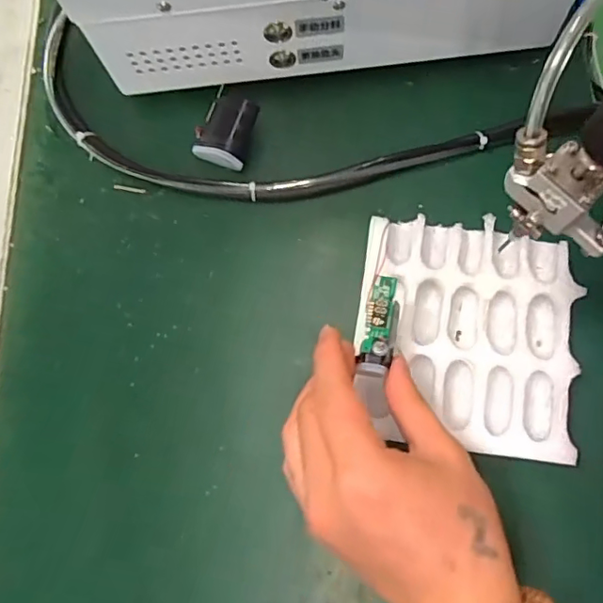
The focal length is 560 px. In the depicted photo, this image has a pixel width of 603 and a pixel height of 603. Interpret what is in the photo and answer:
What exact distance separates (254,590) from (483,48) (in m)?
0.368

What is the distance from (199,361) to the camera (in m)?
0.352

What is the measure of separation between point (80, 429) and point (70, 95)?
22.0 cm

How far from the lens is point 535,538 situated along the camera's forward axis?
29.9cm

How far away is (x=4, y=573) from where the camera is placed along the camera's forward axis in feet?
1.093

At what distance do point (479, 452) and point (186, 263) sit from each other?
8.33 inches

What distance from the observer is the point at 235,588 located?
325 millimetres

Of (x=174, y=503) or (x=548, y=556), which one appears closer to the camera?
(x=548, y=556)

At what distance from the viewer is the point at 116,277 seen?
368mm

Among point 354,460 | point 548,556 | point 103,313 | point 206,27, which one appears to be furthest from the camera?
point 103,313

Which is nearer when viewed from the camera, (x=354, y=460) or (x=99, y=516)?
(x=354, y=460)

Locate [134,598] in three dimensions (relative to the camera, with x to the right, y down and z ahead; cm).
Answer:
(-9.1, 16.5, 33.1)

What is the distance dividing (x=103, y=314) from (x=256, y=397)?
0.363 feet

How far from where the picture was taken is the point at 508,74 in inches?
15.30

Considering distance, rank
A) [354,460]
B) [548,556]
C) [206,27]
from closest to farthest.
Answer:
[354,460], [548,556], [206,27]

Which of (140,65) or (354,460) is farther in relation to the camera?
(140,65)

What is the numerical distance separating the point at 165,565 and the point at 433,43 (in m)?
0.361

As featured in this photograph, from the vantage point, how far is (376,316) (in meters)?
0.294

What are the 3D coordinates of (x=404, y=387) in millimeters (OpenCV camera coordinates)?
(54, 43, 286)

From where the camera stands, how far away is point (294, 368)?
0.338 metres

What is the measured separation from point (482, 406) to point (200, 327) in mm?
177

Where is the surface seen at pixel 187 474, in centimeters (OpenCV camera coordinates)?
(-6.5, 10.0, 34.1)

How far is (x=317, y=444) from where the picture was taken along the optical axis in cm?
24.9
